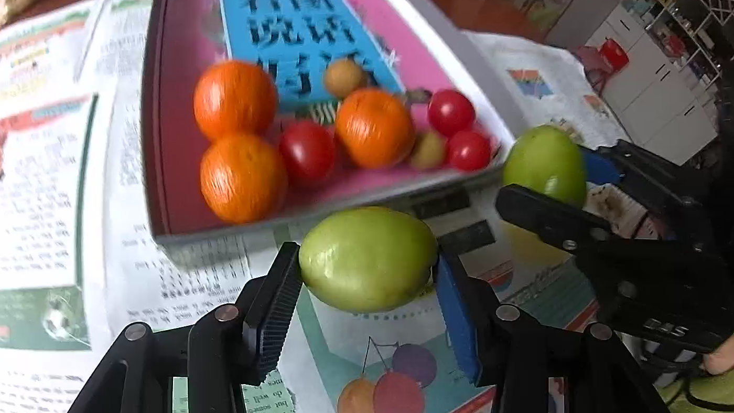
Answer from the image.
The true width of the green fruit is 4.9 centimeters.
The green fruit sits 10.2 centimeters from the camera.
